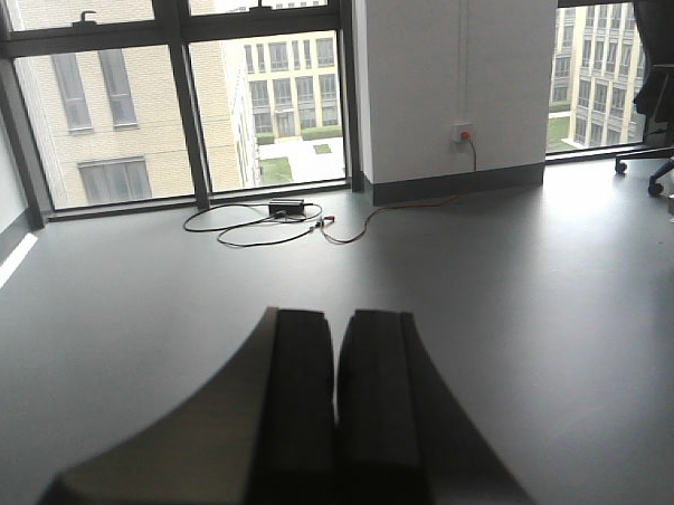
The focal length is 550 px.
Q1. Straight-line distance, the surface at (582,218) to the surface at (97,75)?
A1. The vector from the surface at (582,218) to the surface at (97,75) has a length of 2.32 m.

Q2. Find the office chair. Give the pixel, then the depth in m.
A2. (658,84), 2.42 m

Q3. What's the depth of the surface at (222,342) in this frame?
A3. The distance from the camera to the surface at (222,342) is 1.72 m.

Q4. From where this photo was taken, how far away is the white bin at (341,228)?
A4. I can't find the white bin in this picture.

